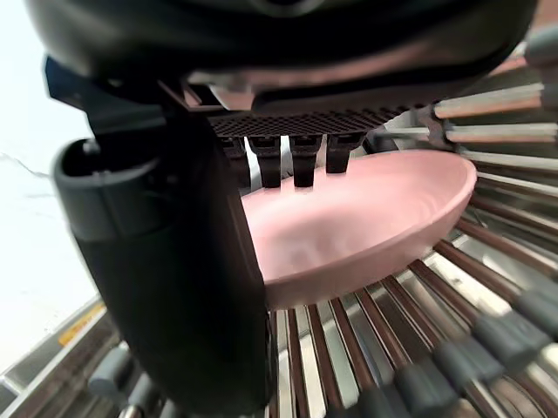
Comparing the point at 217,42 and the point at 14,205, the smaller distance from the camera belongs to the point at 217,42.
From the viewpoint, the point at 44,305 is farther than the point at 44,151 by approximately 67 mm.
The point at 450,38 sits 43 mm from the camera.
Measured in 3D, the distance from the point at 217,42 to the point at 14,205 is 570 mm.
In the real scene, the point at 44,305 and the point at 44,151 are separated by 276 mm, point to point.
